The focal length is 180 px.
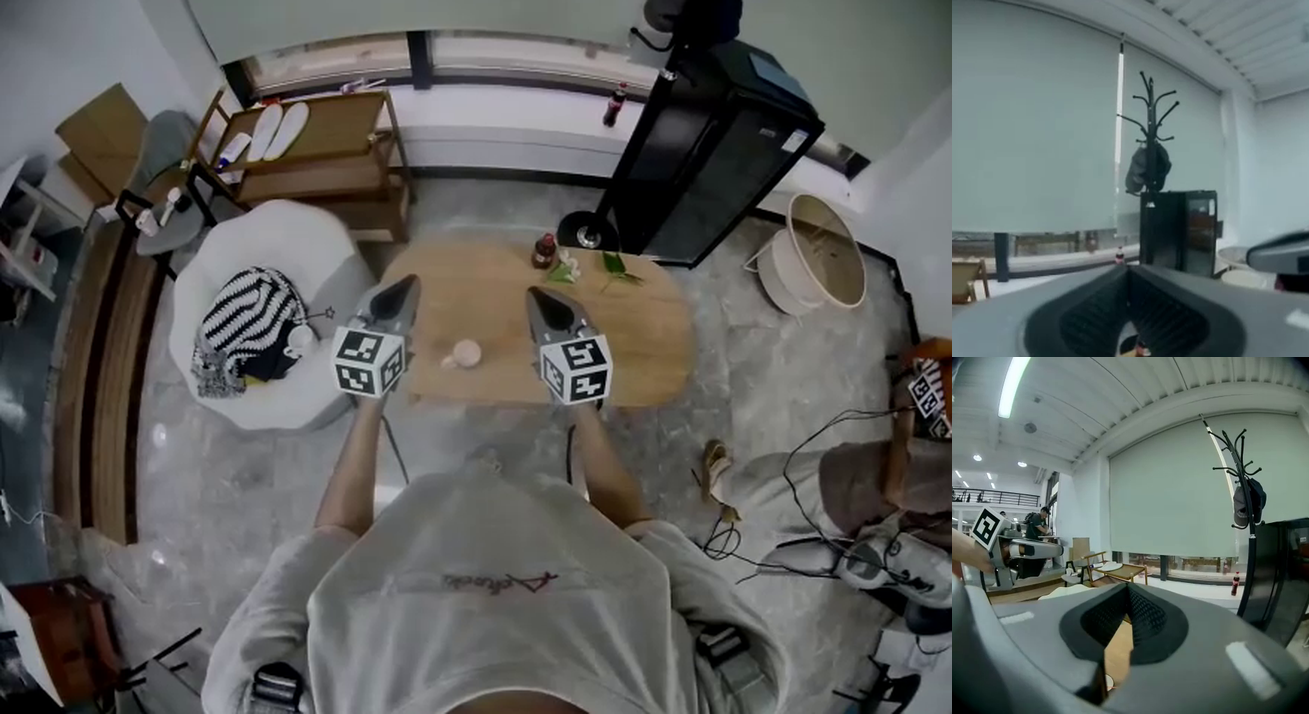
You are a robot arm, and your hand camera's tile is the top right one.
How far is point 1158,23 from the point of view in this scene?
4.646 ft

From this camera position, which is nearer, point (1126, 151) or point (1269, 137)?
point (1126, 151)

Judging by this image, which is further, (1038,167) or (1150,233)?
(1038,167)

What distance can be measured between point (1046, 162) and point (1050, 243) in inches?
23.34

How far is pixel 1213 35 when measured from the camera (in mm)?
1733

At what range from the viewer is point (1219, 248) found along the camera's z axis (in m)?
1.938

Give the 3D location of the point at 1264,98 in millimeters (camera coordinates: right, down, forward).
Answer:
(2345, -1364, 2611)

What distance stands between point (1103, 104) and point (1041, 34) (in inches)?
30.14

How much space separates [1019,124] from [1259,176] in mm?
3297

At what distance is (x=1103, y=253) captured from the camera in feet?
4.781

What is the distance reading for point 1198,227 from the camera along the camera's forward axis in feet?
3.506

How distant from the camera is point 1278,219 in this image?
2.510 m

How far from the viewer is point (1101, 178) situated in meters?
1.353

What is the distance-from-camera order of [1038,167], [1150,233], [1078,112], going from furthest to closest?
[1078,112]
[1038,167]
[1150,233]

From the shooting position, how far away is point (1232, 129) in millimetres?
2352

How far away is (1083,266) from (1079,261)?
0.048 m

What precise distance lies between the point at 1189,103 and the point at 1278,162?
195.3 centimetres

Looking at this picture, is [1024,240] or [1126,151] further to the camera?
[1126,151]

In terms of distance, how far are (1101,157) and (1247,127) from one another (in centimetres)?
246.8

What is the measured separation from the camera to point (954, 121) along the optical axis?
800 mm

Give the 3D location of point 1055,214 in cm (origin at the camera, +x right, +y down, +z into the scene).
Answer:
(-50.5, 24.3, 115.3)

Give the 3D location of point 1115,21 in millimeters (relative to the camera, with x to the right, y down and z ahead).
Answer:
(-121, -1466, 1360)

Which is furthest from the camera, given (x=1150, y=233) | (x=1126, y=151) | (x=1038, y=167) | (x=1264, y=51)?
(x=1264, y=51)
